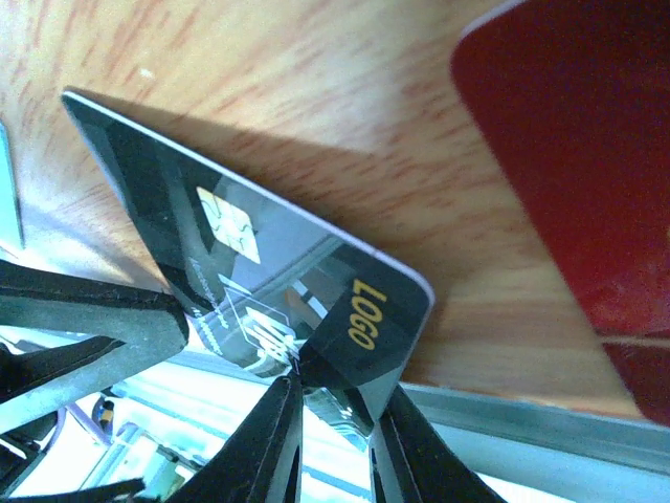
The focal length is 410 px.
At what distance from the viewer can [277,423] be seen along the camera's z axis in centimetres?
6.9

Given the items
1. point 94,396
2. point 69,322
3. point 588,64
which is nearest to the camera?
point 588,64

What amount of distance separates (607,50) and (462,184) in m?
0.01

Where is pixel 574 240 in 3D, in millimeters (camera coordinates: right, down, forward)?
(21, -1, 35)

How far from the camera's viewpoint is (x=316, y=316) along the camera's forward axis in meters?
0.06

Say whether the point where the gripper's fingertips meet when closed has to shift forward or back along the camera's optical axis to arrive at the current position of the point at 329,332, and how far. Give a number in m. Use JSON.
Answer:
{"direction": "back", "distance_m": 0.029}

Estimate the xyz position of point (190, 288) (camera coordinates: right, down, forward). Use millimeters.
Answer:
(-29, 8, 84)

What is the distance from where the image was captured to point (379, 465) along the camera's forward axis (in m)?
0.08

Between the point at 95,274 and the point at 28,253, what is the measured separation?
1.40 inches

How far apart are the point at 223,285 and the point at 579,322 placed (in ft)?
0.18

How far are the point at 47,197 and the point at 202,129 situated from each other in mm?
59

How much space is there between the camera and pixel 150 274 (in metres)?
0.09

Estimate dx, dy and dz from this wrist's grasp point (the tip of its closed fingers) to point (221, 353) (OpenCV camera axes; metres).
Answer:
(-0.030, -0.006, 0.013)

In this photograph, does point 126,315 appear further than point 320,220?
Yes

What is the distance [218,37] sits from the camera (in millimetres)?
36

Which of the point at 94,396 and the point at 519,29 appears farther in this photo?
the point at 94,396

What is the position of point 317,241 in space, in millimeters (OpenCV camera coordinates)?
(-2, -1, 50)

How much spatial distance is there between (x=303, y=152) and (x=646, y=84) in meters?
0.03

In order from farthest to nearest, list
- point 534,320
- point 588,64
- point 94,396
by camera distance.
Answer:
1. point 94,396
2. point 534,320
3. point 588,64

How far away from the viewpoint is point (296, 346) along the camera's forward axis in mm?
78

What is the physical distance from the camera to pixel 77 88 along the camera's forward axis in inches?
2.01

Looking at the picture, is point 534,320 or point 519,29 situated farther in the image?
point 534,320

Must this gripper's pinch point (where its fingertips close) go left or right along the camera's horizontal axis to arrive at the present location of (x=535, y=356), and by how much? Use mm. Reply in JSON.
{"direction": "right", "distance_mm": 25}

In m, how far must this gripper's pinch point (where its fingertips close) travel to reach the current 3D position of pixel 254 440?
0.04

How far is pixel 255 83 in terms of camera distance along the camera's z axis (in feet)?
0.12

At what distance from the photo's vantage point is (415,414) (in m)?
0.07

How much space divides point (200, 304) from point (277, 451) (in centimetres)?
3.5
